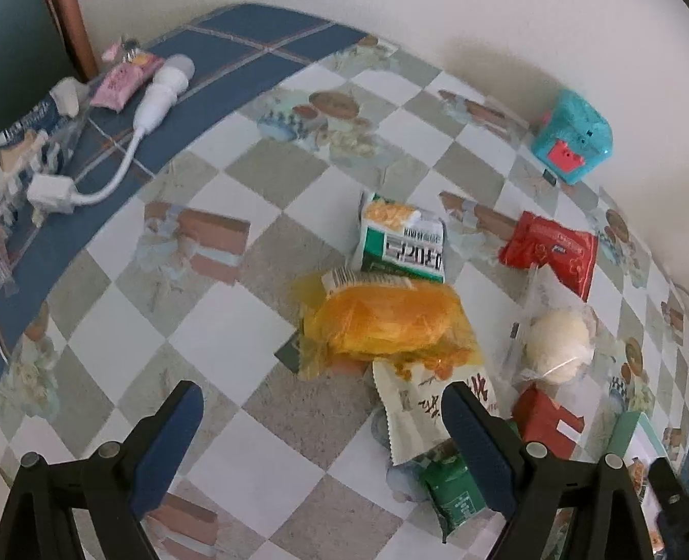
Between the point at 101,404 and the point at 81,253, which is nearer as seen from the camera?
the point at 101,404

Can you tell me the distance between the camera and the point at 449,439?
0.611ft

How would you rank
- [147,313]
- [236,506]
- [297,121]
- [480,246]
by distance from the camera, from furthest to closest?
[297,121] > [480,246] > [147,313] > [236,506]

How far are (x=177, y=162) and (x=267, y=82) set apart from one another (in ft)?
0.46

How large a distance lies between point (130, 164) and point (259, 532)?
315mm

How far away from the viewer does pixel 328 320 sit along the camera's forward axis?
0.16 meters

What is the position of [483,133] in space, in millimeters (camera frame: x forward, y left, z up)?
(307, -161, 168)

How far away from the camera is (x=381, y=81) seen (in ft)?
1.02

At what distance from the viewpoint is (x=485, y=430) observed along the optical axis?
7.9 cm

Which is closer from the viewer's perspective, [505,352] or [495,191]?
[505,352]

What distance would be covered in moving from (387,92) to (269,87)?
12.9 centimetres

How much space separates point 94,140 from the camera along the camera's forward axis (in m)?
0.23

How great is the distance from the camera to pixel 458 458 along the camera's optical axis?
0.533ft

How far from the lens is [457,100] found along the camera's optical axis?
0.32 m

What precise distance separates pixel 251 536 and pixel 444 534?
4.87 inches

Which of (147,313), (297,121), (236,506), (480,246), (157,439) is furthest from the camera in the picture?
(297,121)

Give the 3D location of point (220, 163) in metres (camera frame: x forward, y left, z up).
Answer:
(0.237, 0.102, 0.099)

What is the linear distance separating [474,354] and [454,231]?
0.342 feet

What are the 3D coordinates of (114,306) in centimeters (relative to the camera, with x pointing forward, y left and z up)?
(18.1, 16.4, -1.6)

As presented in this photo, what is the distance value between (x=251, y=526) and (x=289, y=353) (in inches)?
4.67

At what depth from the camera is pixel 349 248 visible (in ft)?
0.74

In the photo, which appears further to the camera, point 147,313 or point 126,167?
point 126,167

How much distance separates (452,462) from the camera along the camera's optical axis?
0.16 metres
